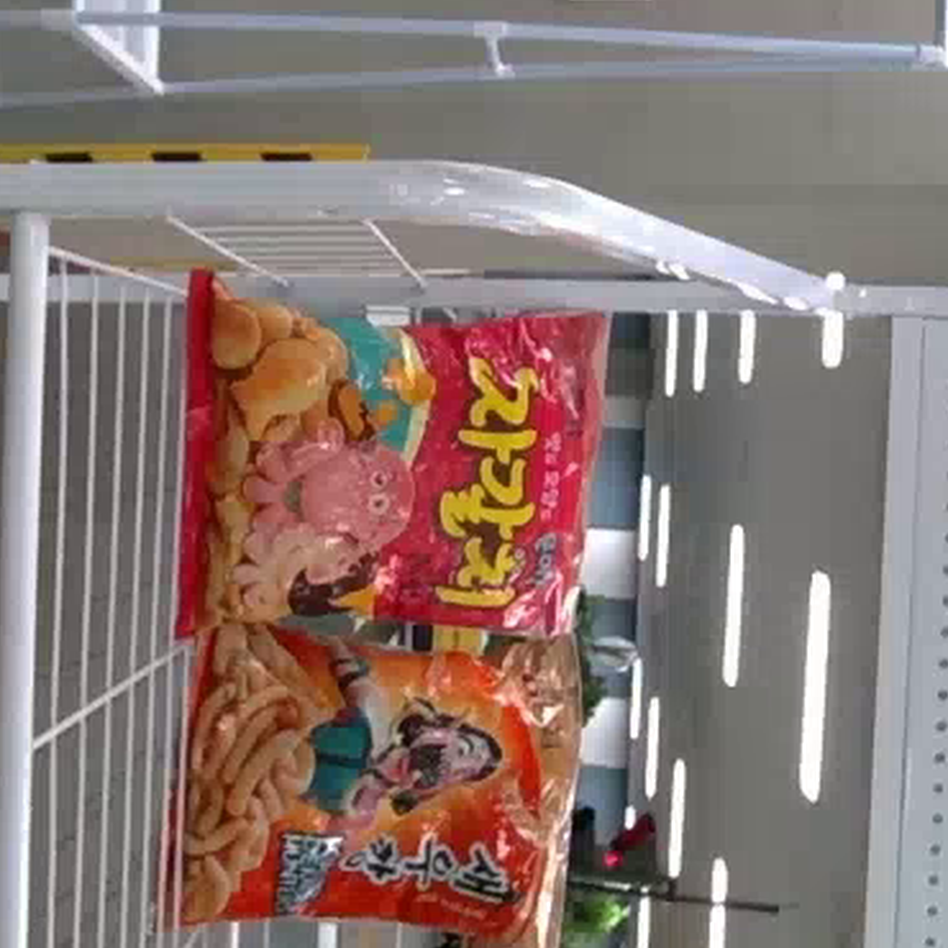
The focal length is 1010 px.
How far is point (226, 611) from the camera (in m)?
0.471
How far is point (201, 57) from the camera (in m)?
1.632
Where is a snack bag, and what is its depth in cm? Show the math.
Pixel: (393, 472)
Edge pixels: (189, 454), (591, 469)
Size in the image = sqrt((591 - 189)**2 + (469 - 454)**2) = 402 px
Actual size ~ 20.3 cm
Distance from the camera = focal length * actual size / size in the image = 1010 * 20.3 / 402 = 51.0 cm
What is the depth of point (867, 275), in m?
1.563
